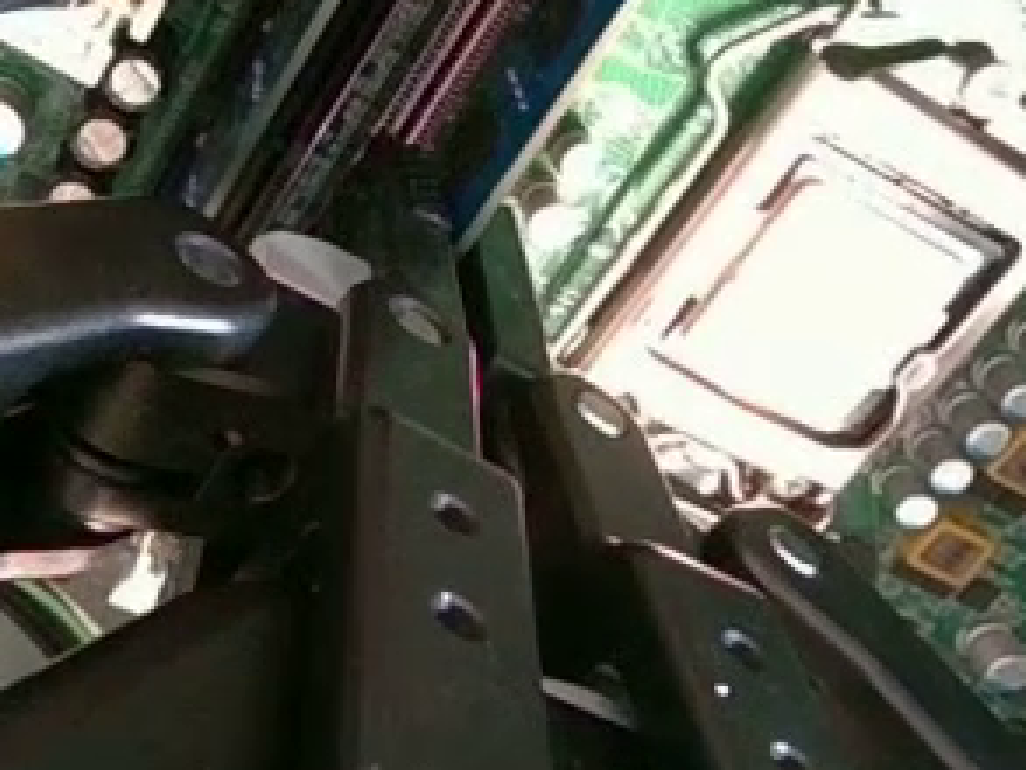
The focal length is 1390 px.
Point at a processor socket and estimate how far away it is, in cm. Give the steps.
Position in the image: (831, 278)
Edge pixels: (687, 437), (962, 123)
Span in pixels = √((962 − 687)² + (437 − 123)²) = 417 px
Physical span ≈ 5.5 cm
Distance from the camera = focal length × physical span / span in pixels = 1390 × 5.5 / 417 = 18.3 cm
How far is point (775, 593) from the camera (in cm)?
11.6
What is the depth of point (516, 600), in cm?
9.2
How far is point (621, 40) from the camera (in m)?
0.171
